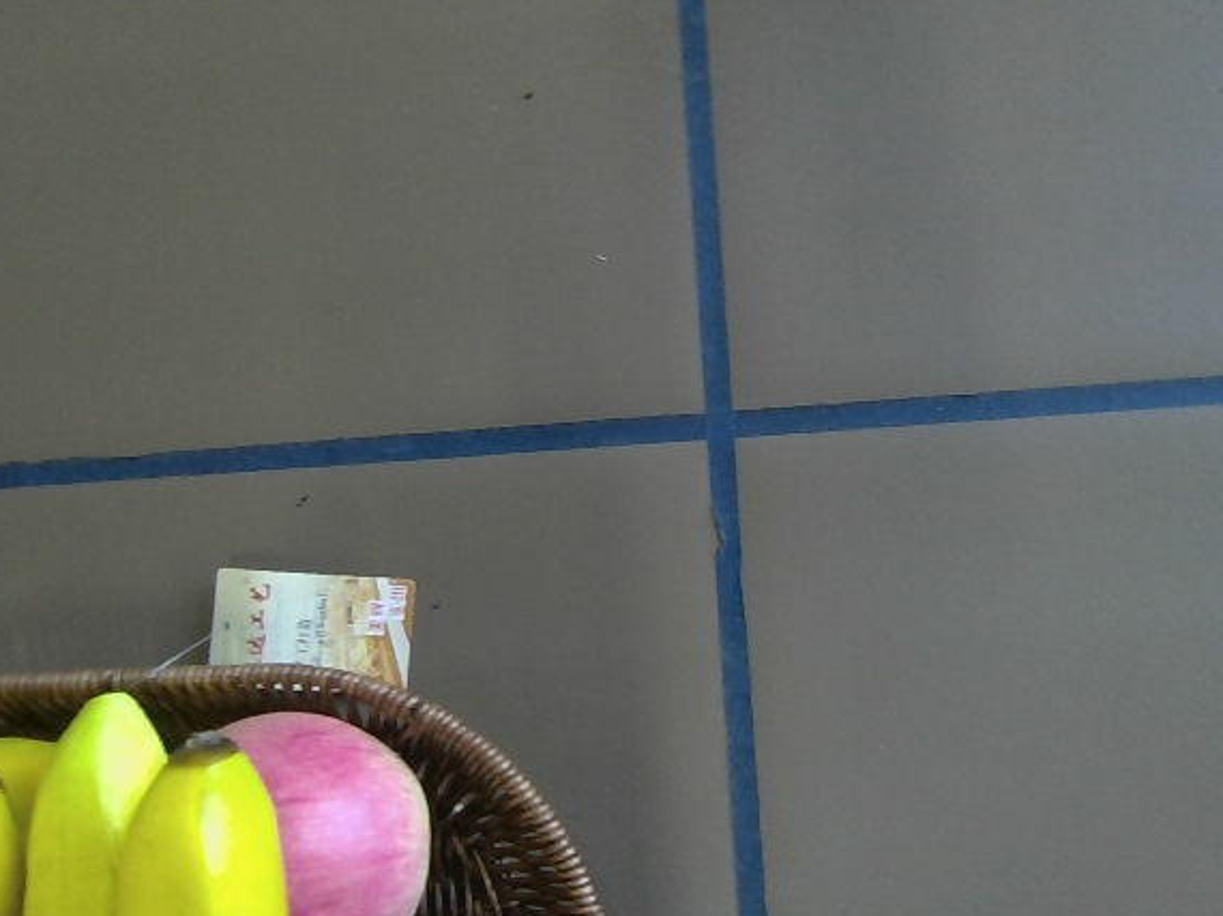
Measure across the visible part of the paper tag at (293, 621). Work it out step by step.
Actual size ≈ 7.3 cm
Opposite edges: (213, 614), (411, 633)
Size in pixels = √((411 - 213)² + (633 - 614)²) = 199 px
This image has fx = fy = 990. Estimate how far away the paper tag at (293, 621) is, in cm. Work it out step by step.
Depth = focal length · actual size / size in pixels = 990 · 7.3 / 199 = 36.3 cm
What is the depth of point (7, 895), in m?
0.280
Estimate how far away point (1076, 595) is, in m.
0.349
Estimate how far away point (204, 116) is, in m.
0.386
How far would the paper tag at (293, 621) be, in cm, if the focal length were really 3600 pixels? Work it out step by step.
Depth = focal length · actual size / size in pixels = 3600 · 7.3 / 199 = 132.1 cm
